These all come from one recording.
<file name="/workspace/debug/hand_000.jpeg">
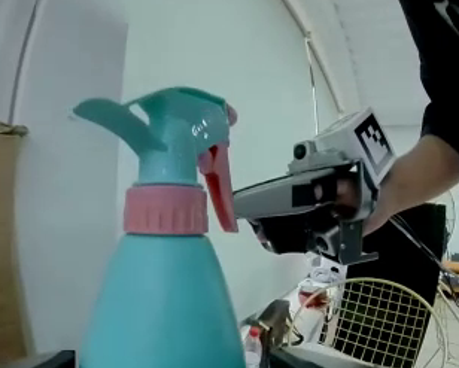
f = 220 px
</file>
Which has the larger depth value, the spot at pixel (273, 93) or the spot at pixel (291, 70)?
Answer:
The spot at pixel (291, 70).
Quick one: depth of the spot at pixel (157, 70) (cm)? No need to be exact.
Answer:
53 centimeters.
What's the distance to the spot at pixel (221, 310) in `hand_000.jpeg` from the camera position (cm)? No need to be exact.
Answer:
6 centimeters.
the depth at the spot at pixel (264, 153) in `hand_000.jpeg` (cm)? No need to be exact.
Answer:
98 centimeters.
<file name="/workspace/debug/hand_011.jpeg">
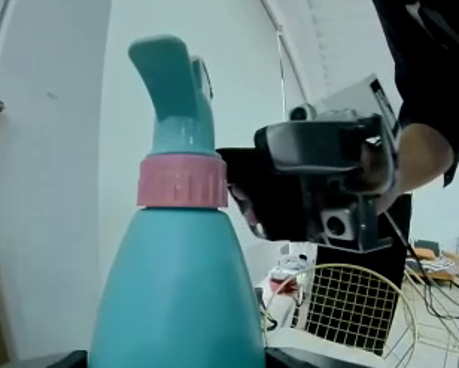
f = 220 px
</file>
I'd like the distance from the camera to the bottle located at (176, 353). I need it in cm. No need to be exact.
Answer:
5 centimeters.
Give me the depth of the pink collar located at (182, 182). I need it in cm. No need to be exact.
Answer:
7 centimeters.
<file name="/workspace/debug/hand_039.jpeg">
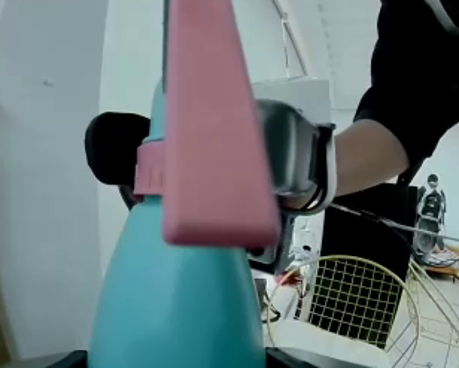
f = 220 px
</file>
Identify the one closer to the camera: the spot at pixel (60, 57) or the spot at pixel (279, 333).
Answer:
The spot at pixel (60, 57).
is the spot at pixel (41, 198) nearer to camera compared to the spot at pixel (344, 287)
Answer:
Yes.
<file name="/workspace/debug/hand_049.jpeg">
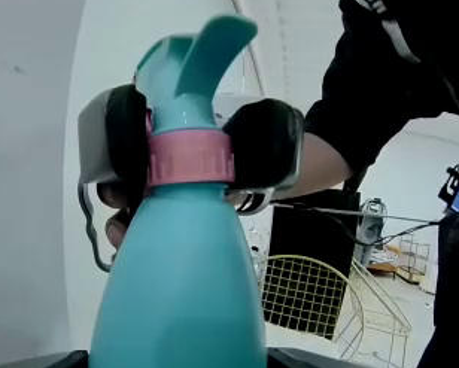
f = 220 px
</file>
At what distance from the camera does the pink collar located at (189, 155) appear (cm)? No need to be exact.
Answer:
6 centimeters.
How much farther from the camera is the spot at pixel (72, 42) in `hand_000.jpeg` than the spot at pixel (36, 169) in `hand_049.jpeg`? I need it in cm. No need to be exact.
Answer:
4 centimeters.
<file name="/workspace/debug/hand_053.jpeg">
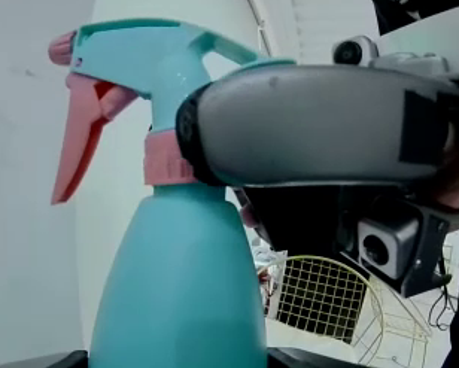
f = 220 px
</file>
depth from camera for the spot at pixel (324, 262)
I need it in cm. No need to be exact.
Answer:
96 centimeters.
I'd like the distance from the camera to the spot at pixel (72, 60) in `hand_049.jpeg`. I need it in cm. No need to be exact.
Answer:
16 centimeters.
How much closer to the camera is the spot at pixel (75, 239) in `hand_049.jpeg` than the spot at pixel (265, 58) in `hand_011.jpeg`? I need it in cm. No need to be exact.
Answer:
114 centimeters.
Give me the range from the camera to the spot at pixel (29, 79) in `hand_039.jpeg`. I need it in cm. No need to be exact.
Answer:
12 centimeters.
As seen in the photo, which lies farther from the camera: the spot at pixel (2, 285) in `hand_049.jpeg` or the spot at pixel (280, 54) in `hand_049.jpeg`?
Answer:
The spot at pixel (280, 54) in `hand_049.jpeg`.
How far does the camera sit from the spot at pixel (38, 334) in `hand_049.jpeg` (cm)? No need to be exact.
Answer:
11 centimeters.
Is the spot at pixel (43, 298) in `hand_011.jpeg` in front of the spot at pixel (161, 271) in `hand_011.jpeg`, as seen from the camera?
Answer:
No.
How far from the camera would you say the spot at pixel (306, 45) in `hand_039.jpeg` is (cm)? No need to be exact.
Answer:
257 centimeters.
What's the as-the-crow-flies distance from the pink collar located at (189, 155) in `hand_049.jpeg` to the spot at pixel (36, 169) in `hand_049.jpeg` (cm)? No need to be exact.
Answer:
15 centimeters.
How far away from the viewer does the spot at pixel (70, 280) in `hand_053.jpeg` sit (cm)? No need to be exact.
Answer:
15 centimeters.
